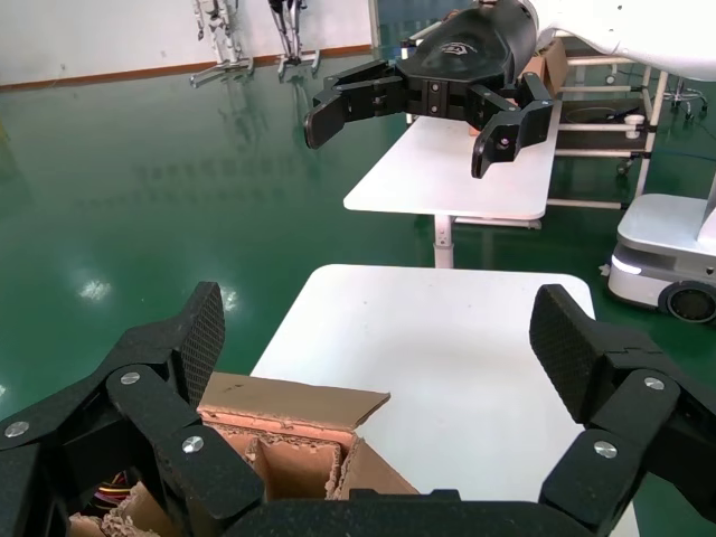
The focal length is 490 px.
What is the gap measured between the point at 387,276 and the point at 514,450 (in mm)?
472

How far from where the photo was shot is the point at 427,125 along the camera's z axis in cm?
194.4

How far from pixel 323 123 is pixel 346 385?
22.68 inches

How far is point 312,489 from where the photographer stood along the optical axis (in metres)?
0.409

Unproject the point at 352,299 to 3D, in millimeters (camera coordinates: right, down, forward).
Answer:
(-11, 63, 999)

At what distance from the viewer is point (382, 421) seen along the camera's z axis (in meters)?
0.735

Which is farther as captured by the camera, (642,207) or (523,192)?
(642,207)

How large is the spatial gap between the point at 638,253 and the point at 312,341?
122.1 cm

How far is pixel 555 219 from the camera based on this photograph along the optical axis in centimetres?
233.7

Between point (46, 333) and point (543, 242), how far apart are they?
225.3 centimetres

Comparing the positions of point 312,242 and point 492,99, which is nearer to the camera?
point 492,99

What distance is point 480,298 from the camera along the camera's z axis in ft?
3.130

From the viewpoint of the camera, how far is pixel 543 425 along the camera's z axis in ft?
2.278

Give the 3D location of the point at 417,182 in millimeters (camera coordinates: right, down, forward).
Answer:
(181, -260, 1484)

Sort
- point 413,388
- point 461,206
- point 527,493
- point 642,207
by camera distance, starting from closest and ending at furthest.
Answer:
1. point 527,493
2. point 413,388
3. point 461,206
4. point 642,207

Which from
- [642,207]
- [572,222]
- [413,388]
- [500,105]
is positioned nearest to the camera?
[500,105]

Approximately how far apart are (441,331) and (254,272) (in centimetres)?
166.9

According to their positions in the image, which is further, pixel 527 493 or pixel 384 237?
pixel 384 237

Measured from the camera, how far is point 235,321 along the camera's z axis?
2096 mm

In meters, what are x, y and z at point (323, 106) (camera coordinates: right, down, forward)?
(-0.021, -0.100, 0.302)

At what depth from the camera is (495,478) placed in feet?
2.088

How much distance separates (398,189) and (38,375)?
1.625 meters

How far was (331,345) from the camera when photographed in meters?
0.891
